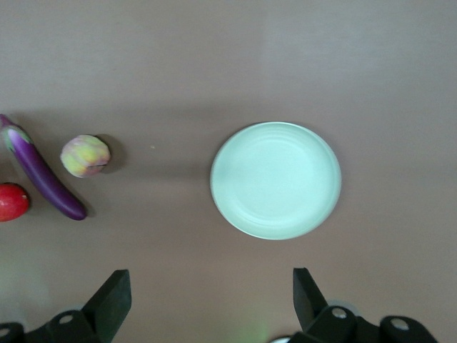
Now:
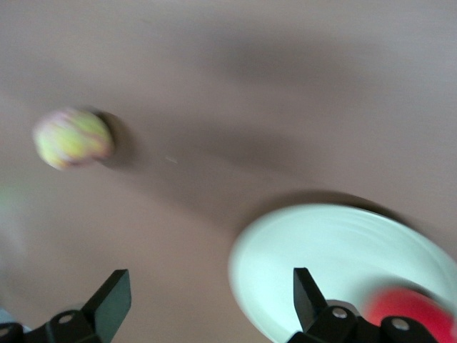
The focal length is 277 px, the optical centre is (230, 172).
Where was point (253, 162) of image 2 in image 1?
[201, 127]
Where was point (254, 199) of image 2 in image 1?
[209, 150]
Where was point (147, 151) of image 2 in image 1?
[134, 148]
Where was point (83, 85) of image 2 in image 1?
[79, 122]
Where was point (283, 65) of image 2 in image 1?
[198, 68]
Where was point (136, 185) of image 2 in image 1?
[132, 176]
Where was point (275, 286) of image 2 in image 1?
[242, 201]
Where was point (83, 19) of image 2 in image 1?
[72, 80]
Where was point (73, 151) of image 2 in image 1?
[90, 157]
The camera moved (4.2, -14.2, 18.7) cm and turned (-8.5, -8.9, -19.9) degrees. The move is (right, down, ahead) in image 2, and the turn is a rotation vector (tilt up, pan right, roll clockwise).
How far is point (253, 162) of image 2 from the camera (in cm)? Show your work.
In image 1: (201, 127)
Lens distortion: small
Corrected for the turn = (201, 127) rotated by (8.5, 8.9, 19.9) degrees = (268, 84)
Parallax in y = 84 - 162 = -78 px
Pixels from centre = 84 - 172 = -88 px
Depth = (focal length * move down - pixels from centre * move ahead) / parallax = (277 * (-14.2) - (-88) * 18.7) / (-78) = (-3933.4 - (-1645.6)) / (-78) = -2287.8 / (-78) = 29.3 cm
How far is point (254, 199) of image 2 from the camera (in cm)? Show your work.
In image 1: (209, 150)
Lens distortion: small
Corrected for the turn = (209, 150) rotated by (8.5, 8.9, 19.9) degrees = (268, 110)
Parallax in y = 110 - 199 = -89 px
Pixels from centre = 110 - 172 = -62 px
Depth = (focal length * move down - pixels from centre * move ahead) / parallax = (277 * (-14.2) - (-62) * 18.7) / (-89) = (-3933.4 - (-1159.4)) / (-89) = -2774 / (-89) = 31.2 cm
